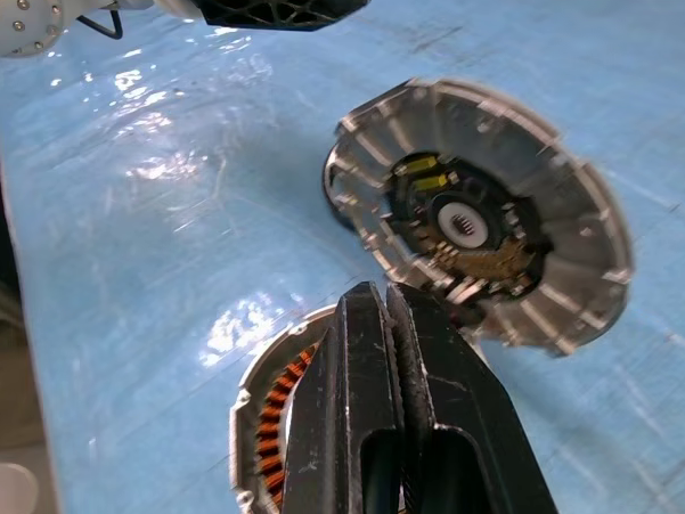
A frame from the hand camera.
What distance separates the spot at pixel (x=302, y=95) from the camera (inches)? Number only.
14.5
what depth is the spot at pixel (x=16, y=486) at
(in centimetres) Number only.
31.5
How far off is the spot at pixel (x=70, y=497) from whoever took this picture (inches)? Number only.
7.2
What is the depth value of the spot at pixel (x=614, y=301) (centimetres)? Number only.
11.0
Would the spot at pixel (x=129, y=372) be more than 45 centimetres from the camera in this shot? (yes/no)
No.
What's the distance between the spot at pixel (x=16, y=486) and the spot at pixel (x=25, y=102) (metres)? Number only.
0.381
